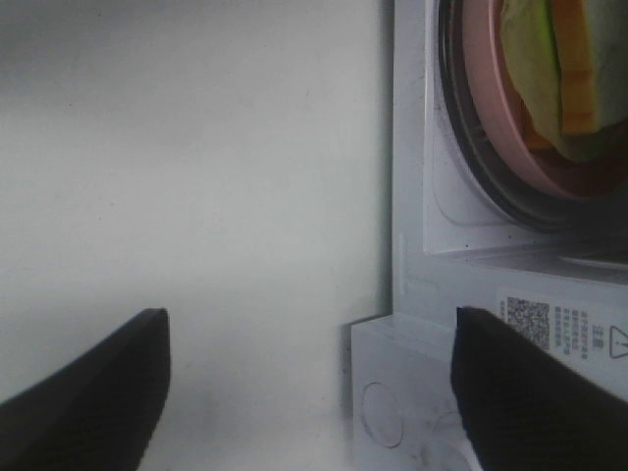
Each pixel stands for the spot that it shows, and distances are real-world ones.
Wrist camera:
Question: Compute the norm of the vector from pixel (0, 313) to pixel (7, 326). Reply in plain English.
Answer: The actual distance between pixel (0, 313) and pixel (7, 326) is close to 7 mm.

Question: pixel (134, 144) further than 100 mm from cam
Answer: yes

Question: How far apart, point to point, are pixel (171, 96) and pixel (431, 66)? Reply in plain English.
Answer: The straight-line distance between pixel (171, 96) and pixel (431, 66) is 151 mm.

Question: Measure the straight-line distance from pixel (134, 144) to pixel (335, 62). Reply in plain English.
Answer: A string stretched from pixel (134, 144) to pixel (335, 62) would measure 138 mm.

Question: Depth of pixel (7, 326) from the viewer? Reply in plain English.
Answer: Looking through the camera, pixel (7, 326) is about 227 mm away.

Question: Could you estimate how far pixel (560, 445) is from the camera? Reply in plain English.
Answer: In camera coordinates, pixel (560, 445) has a depth of 77 mm.

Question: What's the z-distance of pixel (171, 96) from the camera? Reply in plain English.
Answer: In this image, the depth of pixel (171, 96) is roughly 262 mm.

